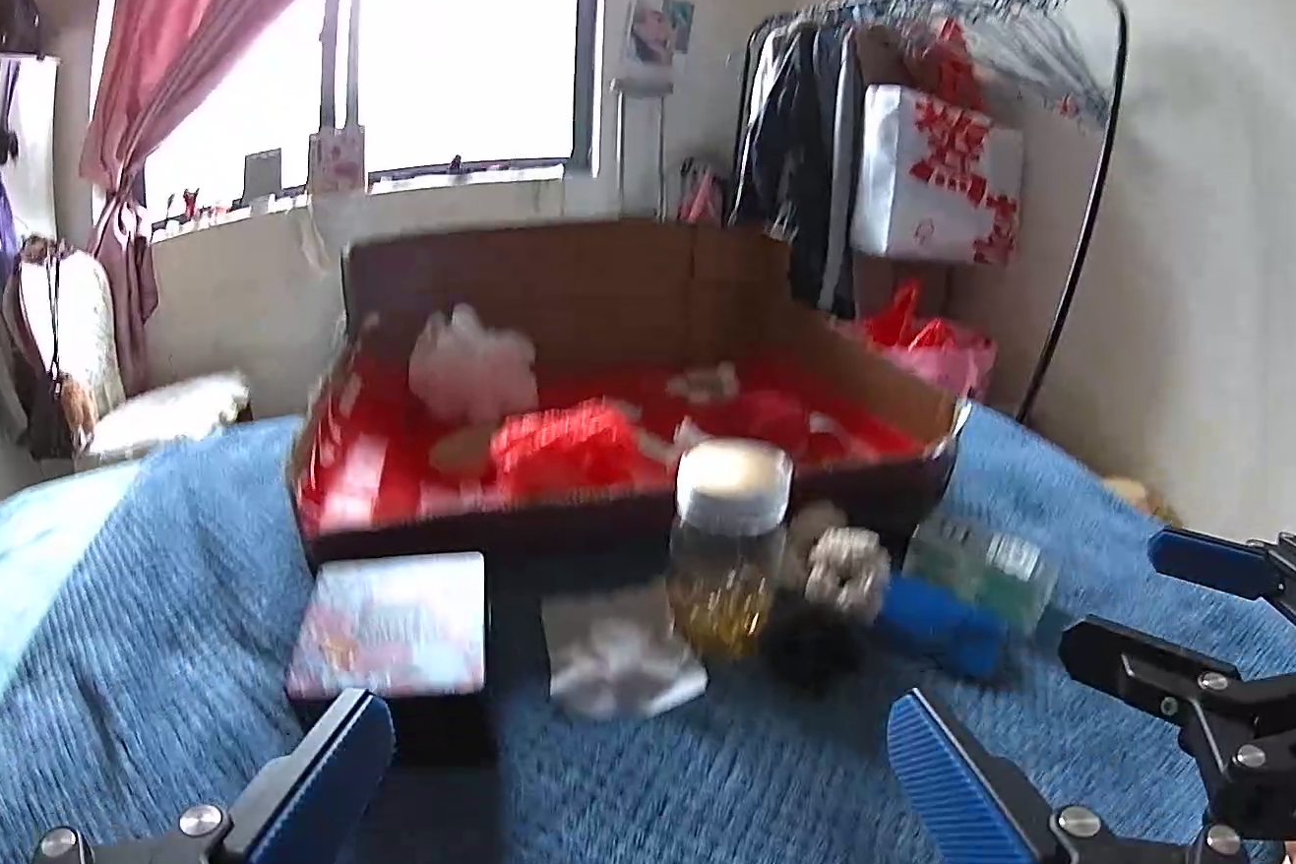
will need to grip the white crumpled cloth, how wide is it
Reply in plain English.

I'd put it at 5.4 centimeters.

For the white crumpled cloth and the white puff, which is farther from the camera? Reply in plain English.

The white puff is the farther one.

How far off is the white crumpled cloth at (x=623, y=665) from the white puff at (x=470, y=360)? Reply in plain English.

That's roughly 24.3 centimeters.

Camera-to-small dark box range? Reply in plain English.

Depth: 19.0 centimeters.

